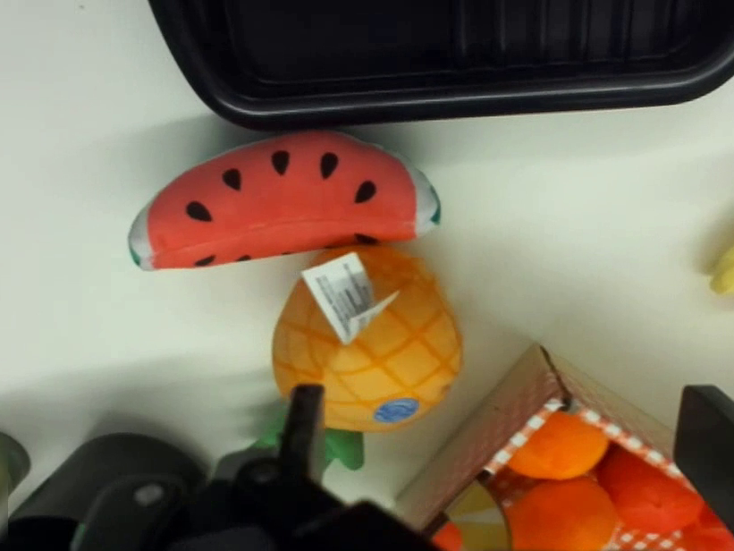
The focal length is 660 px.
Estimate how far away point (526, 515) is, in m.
0.328
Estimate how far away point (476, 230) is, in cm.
32.6
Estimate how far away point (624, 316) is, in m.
0.340
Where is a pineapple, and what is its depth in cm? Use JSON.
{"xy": [369, 357], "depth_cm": 26.2}
